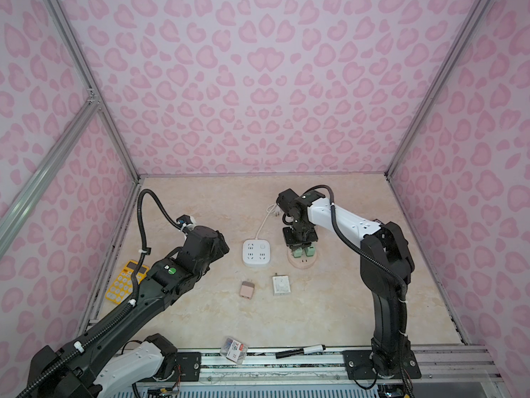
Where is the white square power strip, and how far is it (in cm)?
(256, 252), 95.1 cm
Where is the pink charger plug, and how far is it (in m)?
(247, 287), 0.881 m
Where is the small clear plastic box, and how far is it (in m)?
(232, 349), 0.757 m
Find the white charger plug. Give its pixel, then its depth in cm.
(281, 283), 87.6 cm
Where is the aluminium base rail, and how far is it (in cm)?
(326, 369), 75.1 cm
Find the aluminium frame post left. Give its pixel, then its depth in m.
(87, 81), 0.892 m
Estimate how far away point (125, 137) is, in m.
1.10
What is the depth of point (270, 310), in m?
0.85
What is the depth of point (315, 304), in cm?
86.3
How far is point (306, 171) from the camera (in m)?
1.26
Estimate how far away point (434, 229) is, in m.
1.00
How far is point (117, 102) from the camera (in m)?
0.98
